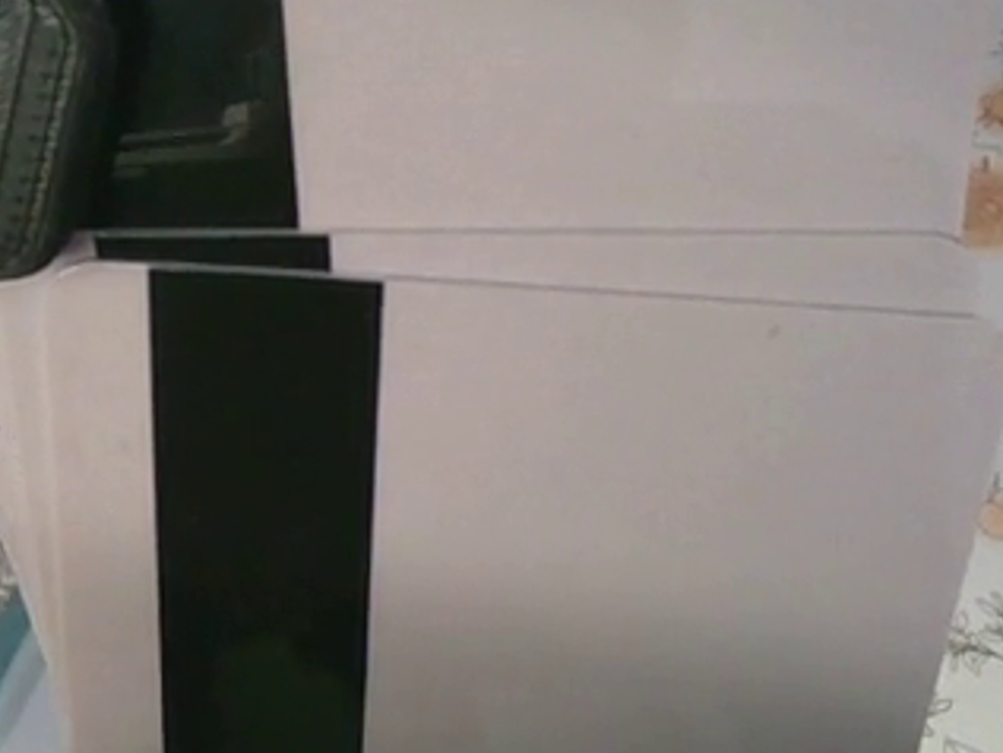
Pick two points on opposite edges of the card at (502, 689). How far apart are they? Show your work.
Real size ~ 5.4 cm
Edges: (71, 689), (928, 689)
Apparent size = 928 - 71 = 857 px
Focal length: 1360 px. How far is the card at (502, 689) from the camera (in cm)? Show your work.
Depth = focal length * real size / apparent size = 1360 * 5.4 / 857 = 8.6 cm
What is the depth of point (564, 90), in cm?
7.3
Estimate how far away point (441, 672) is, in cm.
8.4
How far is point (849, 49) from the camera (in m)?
0.07
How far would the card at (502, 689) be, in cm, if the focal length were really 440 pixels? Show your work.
Depth = focal length * real size / apparent size = 440 * 5.4 / 857 = 2.8 cm
